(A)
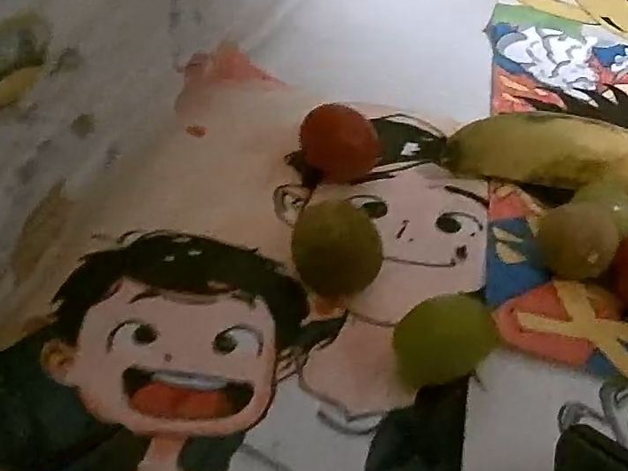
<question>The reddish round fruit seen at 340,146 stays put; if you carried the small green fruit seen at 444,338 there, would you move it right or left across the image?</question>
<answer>left</answer>
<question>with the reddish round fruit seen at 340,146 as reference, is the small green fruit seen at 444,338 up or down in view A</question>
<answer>down</answer>
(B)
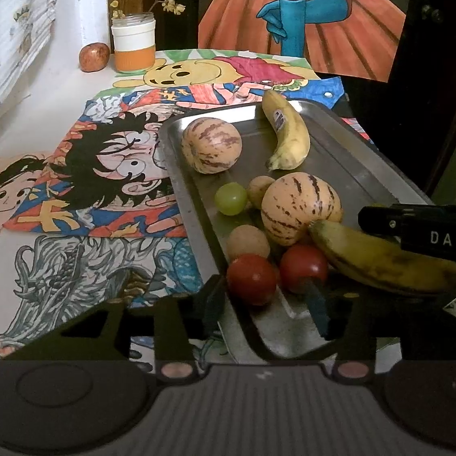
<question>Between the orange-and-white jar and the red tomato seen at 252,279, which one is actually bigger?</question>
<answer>orange-and-white jar</answer>
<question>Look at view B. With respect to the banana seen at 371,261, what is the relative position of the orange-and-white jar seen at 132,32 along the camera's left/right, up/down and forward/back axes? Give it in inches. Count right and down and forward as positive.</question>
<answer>(-11.8, -13.6, 10.0)</answer>
